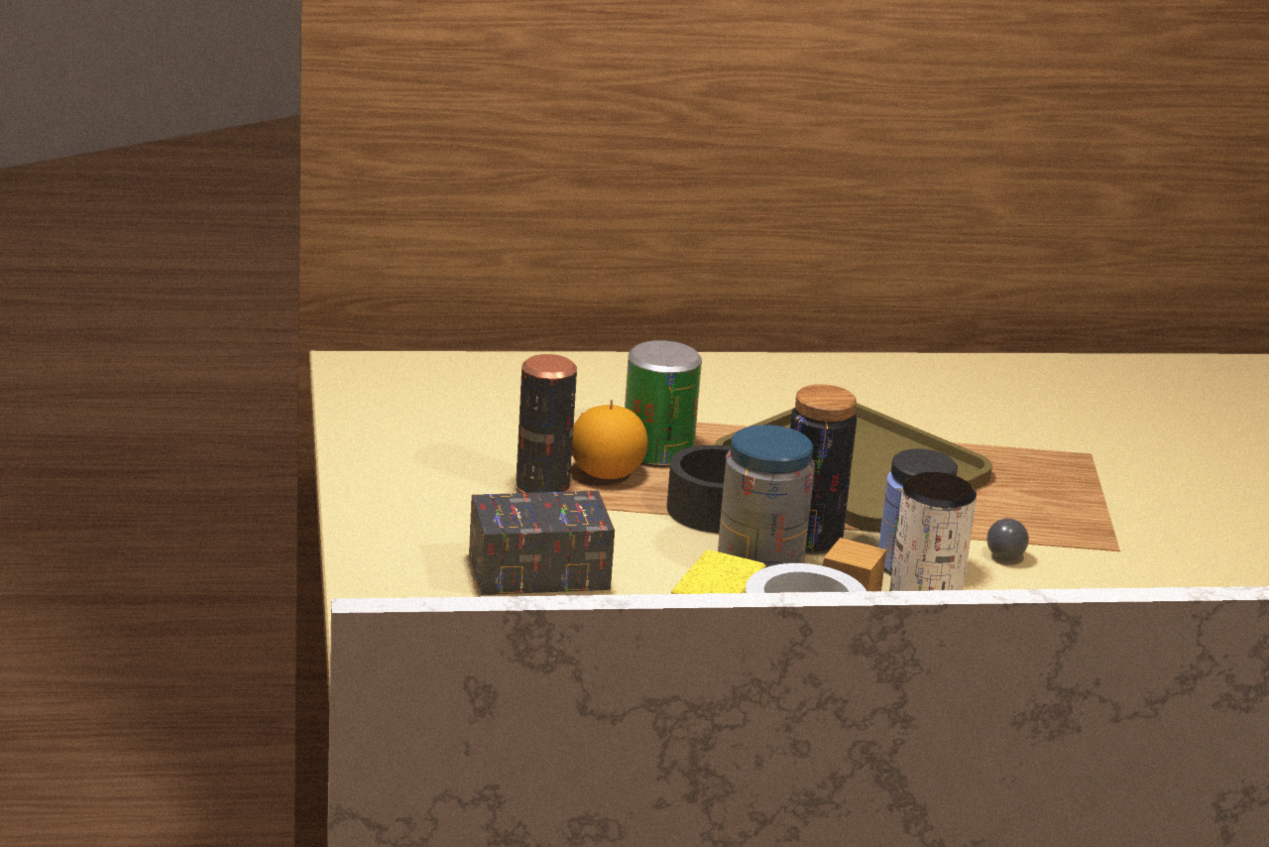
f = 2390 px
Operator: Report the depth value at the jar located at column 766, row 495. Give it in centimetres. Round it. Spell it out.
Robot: two hundred sixteen centimetres
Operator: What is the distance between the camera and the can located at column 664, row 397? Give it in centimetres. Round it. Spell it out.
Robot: two hundred thirty-seven centimetres
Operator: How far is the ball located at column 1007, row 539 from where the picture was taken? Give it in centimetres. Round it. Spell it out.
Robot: two hundred twenty-five centimetres
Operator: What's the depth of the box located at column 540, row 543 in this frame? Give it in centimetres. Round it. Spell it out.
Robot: two hundred thirteen centimetres
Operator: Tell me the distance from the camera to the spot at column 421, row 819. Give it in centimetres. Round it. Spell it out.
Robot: one hundred seventy-three centimetres
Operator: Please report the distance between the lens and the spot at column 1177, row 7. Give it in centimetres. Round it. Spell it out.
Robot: two hundred sixty-six centimetres
